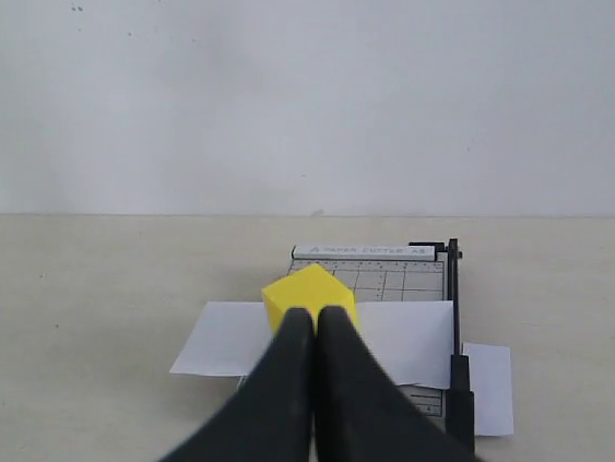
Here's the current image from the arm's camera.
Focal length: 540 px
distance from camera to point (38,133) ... 33 inches
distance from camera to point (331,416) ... 3 inches
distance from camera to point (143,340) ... 24 inches
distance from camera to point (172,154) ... 31 inches
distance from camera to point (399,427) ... 3 inches
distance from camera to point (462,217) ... 29 inches
